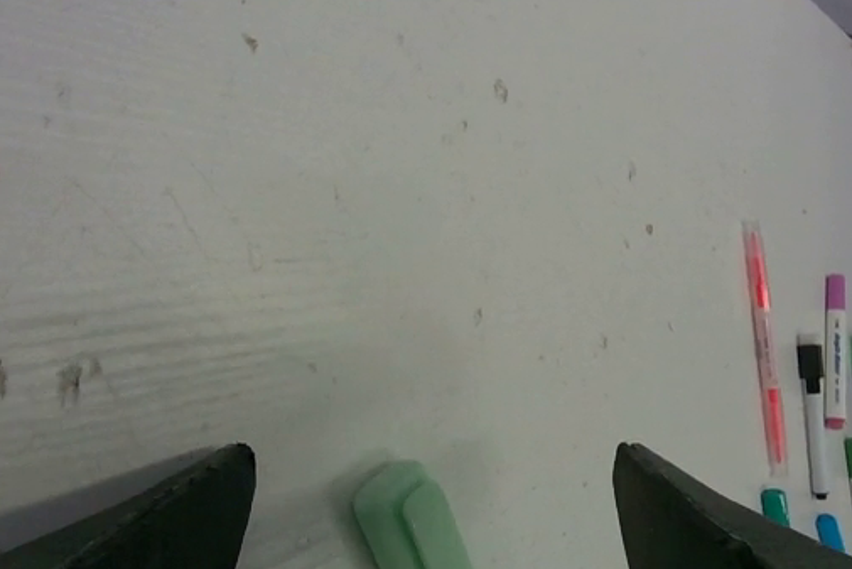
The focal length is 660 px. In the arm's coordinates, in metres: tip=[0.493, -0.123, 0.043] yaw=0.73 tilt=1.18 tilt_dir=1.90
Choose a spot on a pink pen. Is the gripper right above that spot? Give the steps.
Pink pen: pixel (754, 245)
Where the gripper would land: (346, 453)
Error right in the image ~ 0.282 m
Error up in the image ~ 0.126 m
Image right, in the arm's axes = (cos(yaw), sin(yaw)) = (cos(0.73), sin(0.73)) = (0.745, 0.667)
Image up, in the arm's axes = (-sin(yaw), cos(yaw)) = (-0.667, 0.745)
Move = error right * image right + error up * image up = 0.282 * (0.745, 0.667) + 0.126 * (-0.667, 0.745) = (0.126, 0.282) m
Goal = tip + move = (0.493, -0.123) + (0.126, 0.282) = (0.619, 0.159) m
Length of the move = sqrt(0.126**2 + 0.282**2) = 0.309 m
Lined up (within 0.02 m)? 0.309 >= 0.02, so no
